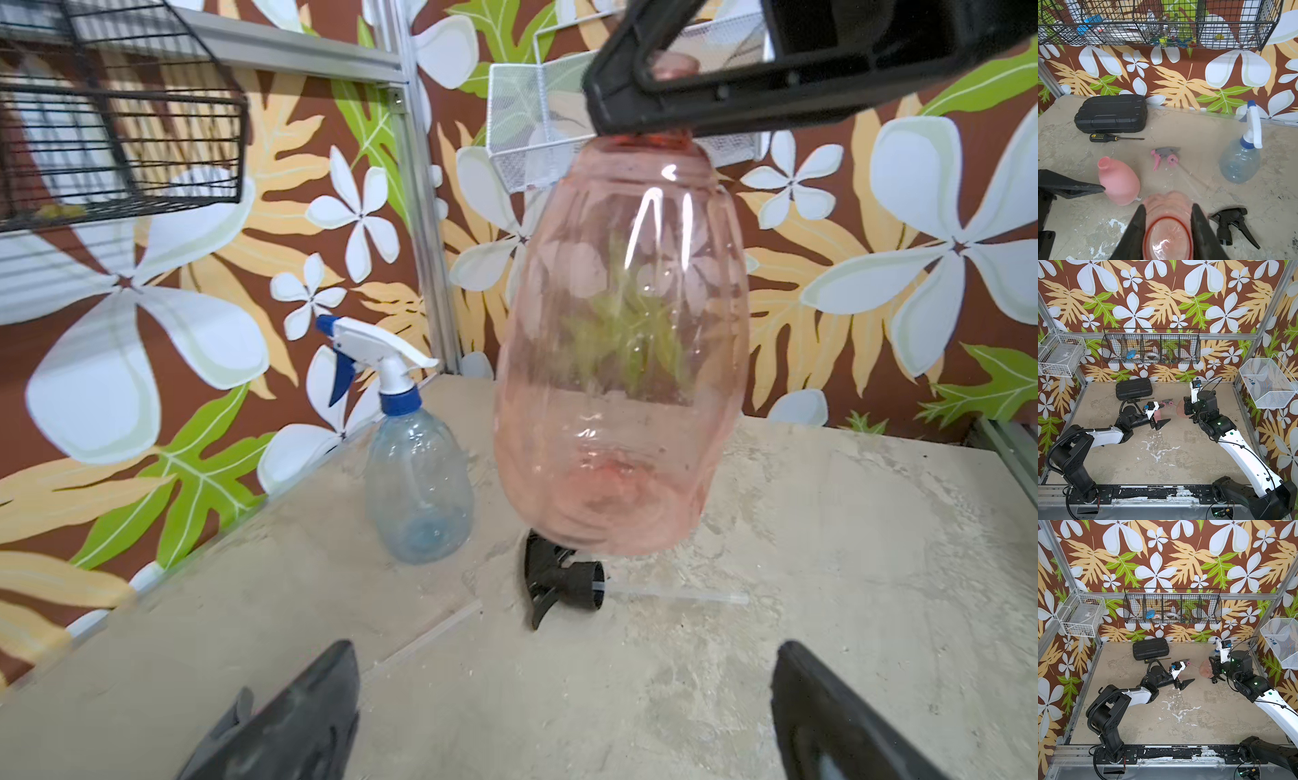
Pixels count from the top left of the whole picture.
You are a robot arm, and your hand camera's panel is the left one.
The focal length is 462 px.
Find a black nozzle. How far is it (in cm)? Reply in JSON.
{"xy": [561, 586], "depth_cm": 34.7}
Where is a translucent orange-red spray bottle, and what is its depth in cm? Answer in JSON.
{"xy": [621, 342], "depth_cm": 13.2}
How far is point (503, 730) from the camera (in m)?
0.28
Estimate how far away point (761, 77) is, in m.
0.11
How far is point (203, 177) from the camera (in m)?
0.42
